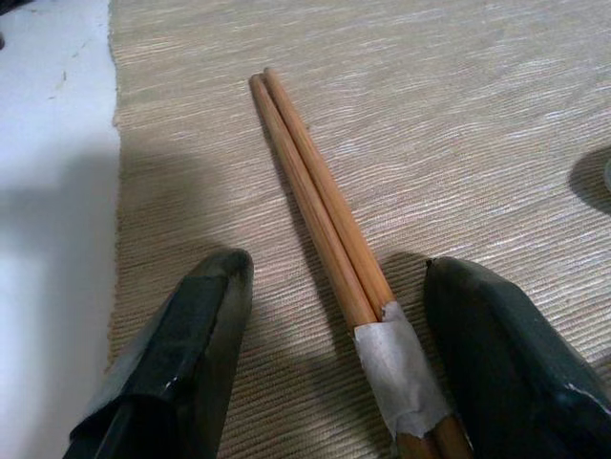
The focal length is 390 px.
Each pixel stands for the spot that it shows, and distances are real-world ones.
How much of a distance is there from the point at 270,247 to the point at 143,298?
0.133 feet

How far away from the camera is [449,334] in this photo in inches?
3.30

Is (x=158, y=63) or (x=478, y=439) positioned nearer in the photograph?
(x=478, y=439)

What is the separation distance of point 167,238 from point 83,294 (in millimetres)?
30

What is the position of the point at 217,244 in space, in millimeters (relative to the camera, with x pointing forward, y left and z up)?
(122, 29, -3)

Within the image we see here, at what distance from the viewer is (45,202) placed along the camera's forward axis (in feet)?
0.467

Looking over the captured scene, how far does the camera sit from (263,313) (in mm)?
106

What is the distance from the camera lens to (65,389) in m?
0.102

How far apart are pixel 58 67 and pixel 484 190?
21.0 centimetres

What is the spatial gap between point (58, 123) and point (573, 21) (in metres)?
0.237

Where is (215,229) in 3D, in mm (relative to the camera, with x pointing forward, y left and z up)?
(125, 30, 1)

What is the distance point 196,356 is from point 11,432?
76 mm

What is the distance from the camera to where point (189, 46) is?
0.191 m

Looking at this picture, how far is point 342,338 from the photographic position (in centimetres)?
10.0

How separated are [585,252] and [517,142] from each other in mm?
47

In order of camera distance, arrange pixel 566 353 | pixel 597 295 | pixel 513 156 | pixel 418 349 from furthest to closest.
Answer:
pixel 513 156 → pixel 597 295 → pixel 418 349 → pixel 566 353

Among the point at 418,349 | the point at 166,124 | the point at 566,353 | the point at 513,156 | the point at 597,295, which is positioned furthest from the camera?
the point at 166,124

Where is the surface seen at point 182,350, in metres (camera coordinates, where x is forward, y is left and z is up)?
(0.061, 0.020, -0.019)

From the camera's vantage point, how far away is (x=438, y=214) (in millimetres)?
124

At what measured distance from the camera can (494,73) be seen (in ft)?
0.526

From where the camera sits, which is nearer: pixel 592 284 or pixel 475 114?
pixel 592 284

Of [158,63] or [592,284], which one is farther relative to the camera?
[158,63]

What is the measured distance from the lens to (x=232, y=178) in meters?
0.138
